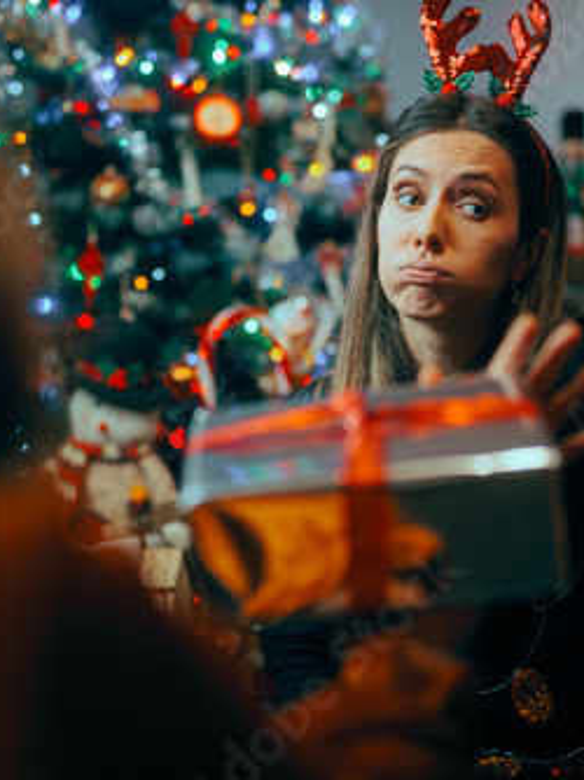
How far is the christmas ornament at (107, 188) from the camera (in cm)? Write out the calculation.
Edges: (110, 165), (109, 206)
Physical span ≈ 14.4 cm
Span in the image = √((110 − 109)² + (206 − 165)²) = 41 px
Focal length ≈ 910 px
Depth = focal length × physical span ÷ span in the image = 910 × 14.4 ÷ 41 = 319.6 cm
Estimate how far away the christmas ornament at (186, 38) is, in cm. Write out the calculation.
Edges: (190, 16), (177, 55)
Physical span ≈ 15.7 cm
Span in the image = √((190 − 177)² + (55 − 16)²) = 41 px
Depth = focal length × physical span ÷ span in the image = 910 × 15.7 ÷ 41 = 348.5 cm
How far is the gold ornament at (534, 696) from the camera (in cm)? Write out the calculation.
Edges: (531, 668), (531, 724)
Physical span ≈ 5.9 cm
Span in the image = 724 − 668 = 56 px
Depth = focal length × physical span ÷ span in the image = 910 × 5.9 ÷ 56 = 95.9 cm
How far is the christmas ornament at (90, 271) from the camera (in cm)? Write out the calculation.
Edges: (92, 230), (87, 312)
Physical span ≈ 29.7 cm
Span in the image = √((92 − 87)² + (312 − 230)²) = 82 px
Depth = focal length × physical span ÷ span in the image = 910 × 29.7 ÷ 82 = 329.6 cm
